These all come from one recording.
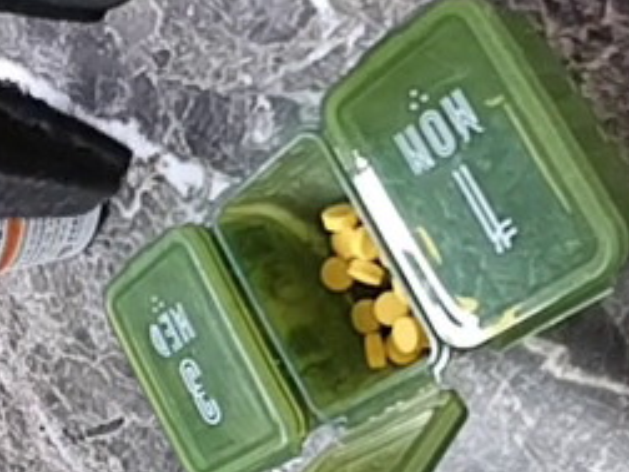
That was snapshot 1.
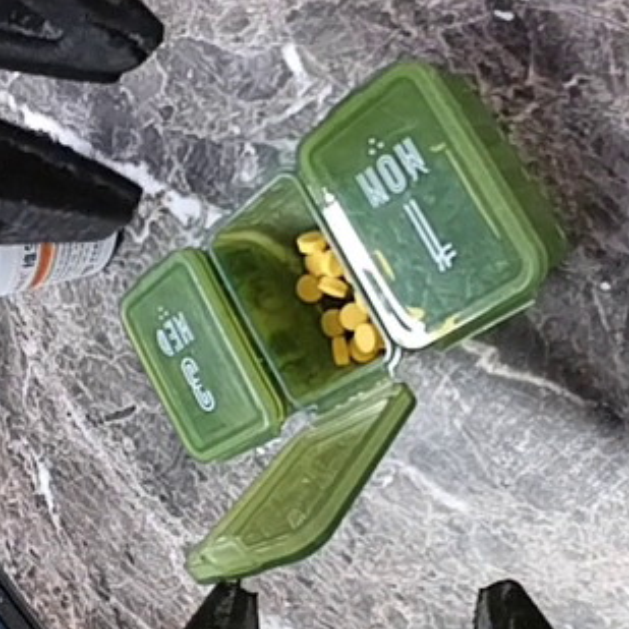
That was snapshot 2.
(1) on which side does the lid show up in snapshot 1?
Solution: left
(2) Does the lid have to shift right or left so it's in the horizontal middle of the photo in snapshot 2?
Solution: right
